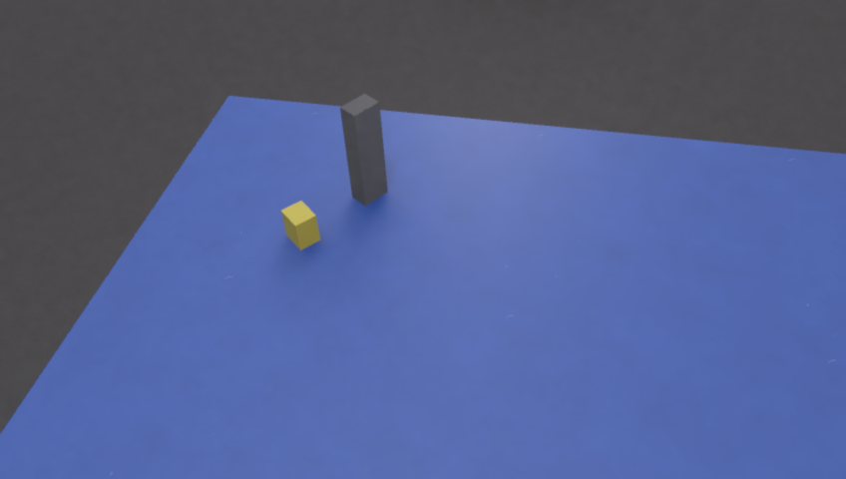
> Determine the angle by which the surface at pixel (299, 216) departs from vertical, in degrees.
89
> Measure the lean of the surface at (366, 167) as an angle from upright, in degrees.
0
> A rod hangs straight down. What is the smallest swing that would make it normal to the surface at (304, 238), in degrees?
90
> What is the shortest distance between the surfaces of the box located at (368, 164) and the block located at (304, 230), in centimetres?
8
